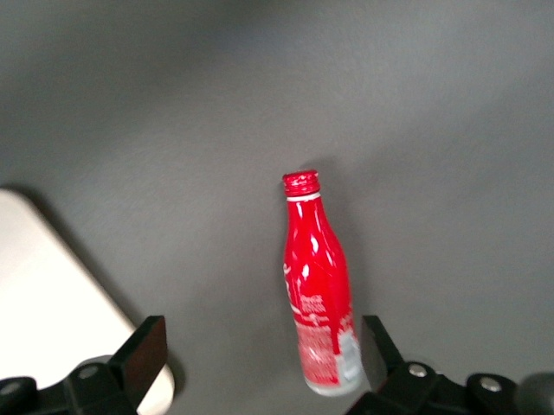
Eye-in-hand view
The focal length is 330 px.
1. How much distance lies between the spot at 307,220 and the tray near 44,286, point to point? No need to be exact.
approx. 25cm
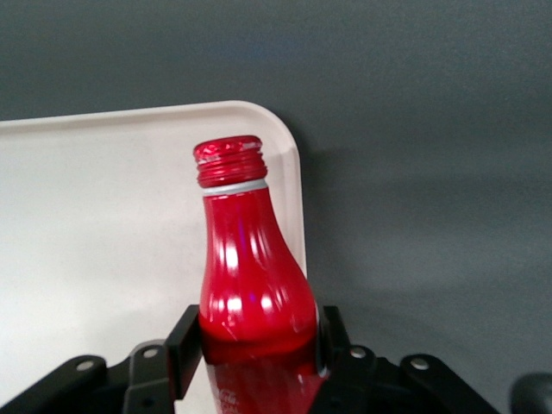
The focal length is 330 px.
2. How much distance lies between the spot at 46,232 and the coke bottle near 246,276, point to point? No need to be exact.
approx. 15cm
